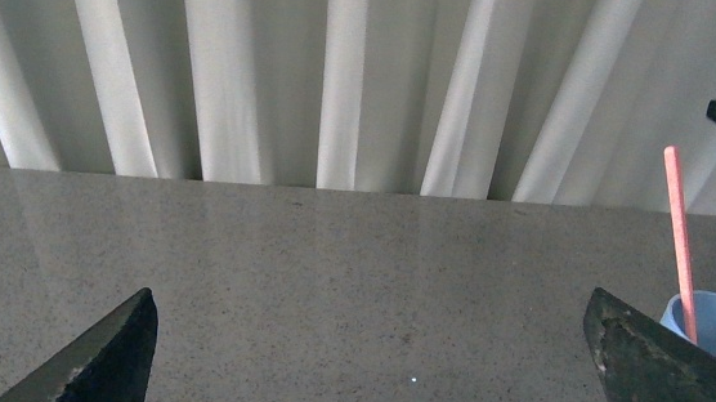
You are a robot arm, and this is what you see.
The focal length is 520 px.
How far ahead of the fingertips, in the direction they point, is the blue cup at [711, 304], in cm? roughly 20.4 centimetres
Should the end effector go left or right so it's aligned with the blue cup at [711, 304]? right
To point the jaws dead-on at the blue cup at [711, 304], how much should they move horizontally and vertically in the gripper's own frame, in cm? 27.8 centimetres right; 18.2 centimetres down
